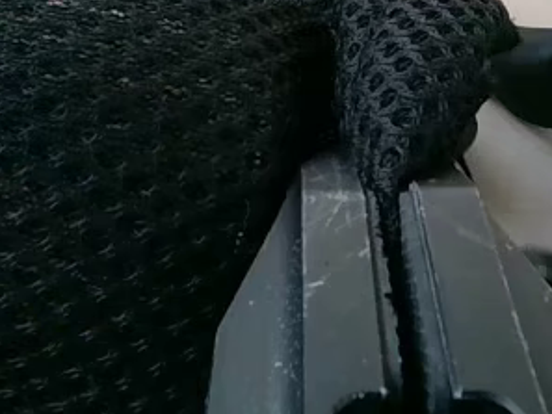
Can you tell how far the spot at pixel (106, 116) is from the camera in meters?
0.090 m
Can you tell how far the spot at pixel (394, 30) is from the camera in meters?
0.086 m
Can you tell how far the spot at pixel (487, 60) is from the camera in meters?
0.089 m
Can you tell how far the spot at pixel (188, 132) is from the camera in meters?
0.086 m
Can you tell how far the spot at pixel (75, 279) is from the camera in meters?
0.080 m
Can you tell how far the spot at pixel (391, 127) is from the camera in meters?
0.078 m
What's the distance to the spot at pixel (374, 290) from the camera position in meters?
0.064 m
